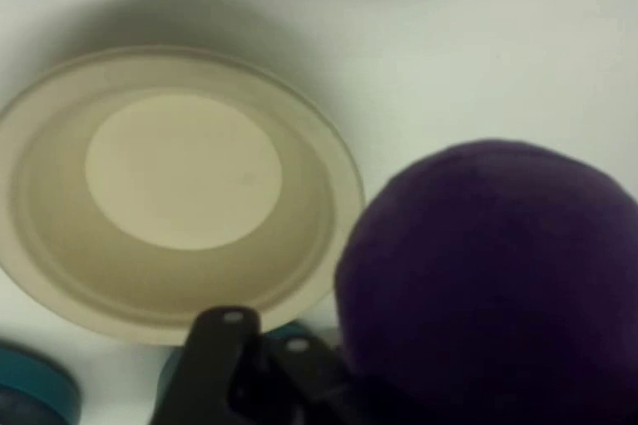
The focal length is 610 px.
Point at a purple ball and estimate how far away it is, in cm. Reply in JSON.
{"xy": [506, 258], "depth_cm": 9.4}
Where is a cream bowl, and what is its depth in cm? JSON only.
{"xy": [178, 183], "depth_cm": 29.0}
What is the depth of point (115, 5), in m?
0.234
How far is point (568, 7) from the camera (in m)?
0.258
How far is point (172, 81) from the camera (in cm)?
22.3
